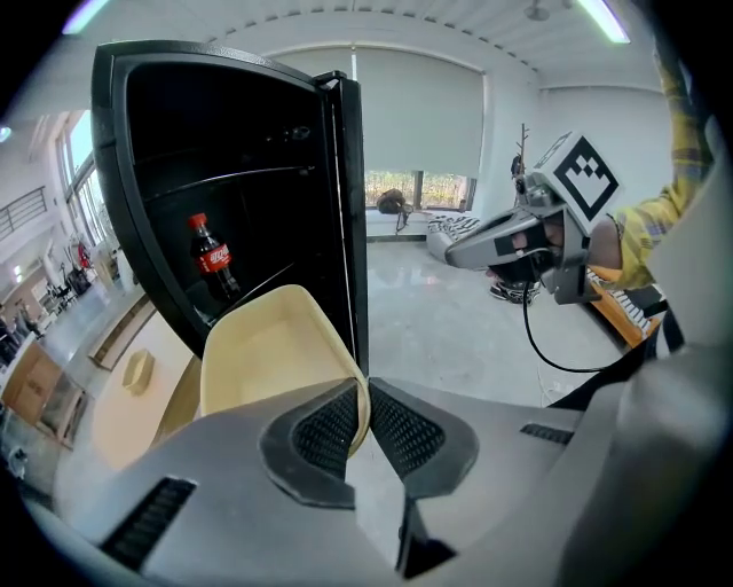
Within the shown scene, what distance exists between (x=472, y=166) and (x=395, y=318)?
2665mm

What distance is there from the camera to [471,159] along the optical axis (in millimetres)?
1976

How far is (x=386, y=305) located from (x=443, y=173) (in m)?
2.201

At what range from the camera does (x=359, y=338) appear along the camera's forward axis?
60.3 centimetres

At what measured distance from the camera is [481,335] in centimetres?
105.1

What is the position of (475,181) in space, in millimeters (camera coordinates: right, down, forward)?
(1767, -1811, 2246)

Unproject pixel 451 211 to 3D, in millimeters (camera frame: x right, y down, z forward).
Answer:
(1418, -1366, 2564)

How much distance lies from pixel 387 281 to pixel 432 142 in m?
2.022

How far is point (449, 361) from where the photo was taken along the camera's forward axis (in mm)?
910

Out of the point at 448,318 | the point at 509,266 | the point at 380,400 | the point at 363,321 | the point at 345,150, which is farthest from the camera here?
the point at 448,318

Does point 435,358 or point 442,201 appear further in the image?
point 442,201

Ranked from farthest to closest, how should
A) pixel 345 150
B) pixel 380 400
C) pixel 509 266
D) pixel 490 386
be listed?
pixel 490 386
pixel 345 150
pixel 509 266
pixel 380 400

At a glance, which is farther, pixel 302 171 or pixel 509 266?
pixel 302 171

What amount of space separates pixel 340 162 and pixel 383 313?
1.051 m

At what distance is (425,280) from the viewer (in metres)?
1.631

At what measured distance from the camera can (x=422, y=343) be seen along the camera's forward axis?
40.34 inches

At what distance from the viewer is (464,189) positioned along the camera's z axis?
93.51 inches

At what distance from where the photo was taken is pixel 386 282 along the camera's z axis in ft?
5.196

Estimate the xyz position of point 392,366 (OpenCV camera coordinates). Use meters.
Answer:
(0.139, 0.402, 0.901)

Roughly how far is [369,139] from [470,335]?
2.346 meters

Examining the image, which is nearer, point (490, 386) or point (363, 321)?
point (363, 321)

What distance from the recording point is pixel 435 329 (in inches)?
43.81

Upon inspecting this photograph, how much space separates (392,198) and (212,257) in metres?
2.301
